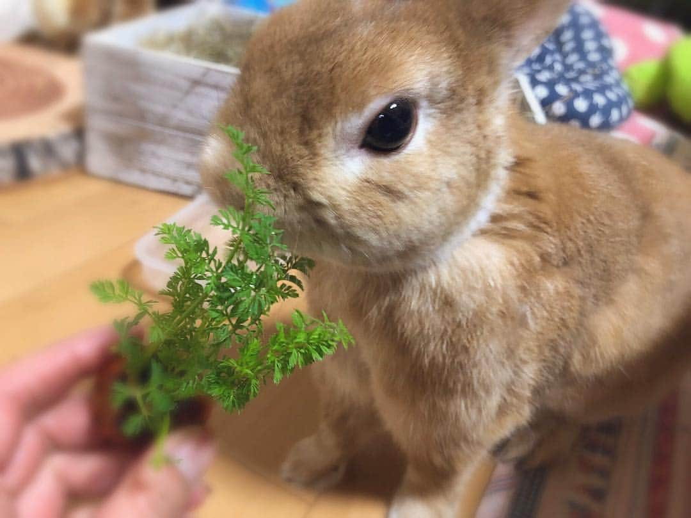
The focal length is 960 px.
sensor-to-spot at [261, 157] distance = 226 mm
nearer item, the leafy sprig vs the spot at [667, 198] = the leafy sprig
the spot at [667, 198]–the leafy sprig at [217, 313] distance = 151 mm
depth to the spot at [449, 366] = 272 mm
the spot at [614, 315] camera range = 295 mm
